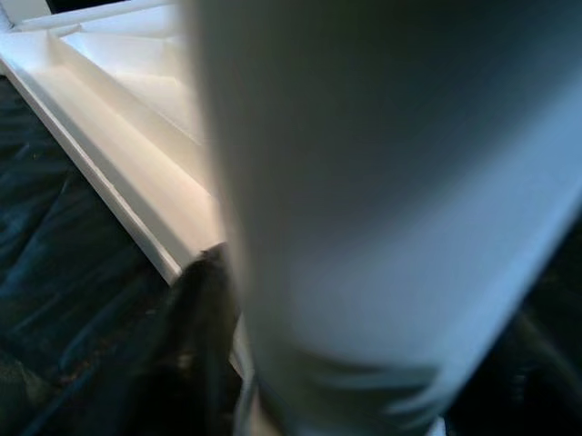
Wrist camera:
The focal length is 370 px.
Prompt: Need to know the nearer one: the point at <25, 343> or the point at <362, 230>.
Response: It's the point at <362, 230>.

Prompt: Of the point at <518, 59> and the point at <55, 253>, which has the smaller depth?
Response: The point at <518, 59>, it seems.

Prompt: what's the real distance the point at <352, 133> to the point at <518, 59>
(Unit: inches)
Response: Close to 1.2 inches.

